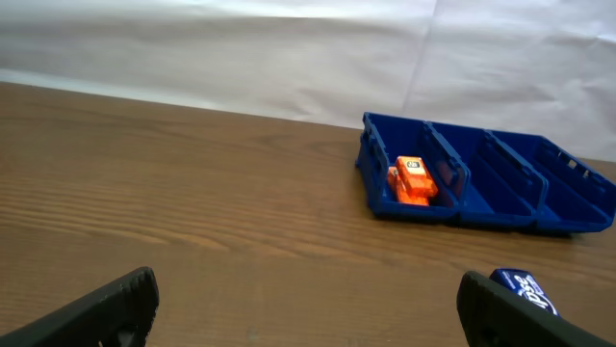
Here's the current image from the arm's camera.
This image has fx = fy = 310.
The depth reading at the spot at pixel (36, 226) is 311 millimetres.
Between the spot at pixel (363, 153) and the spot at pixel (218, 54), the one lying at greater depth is the spot at pixel (218, 54).
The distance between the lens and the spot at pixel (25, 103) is 529 millimetres.
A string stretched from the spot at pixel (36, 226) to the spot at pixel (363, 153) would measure 400 millimetres.
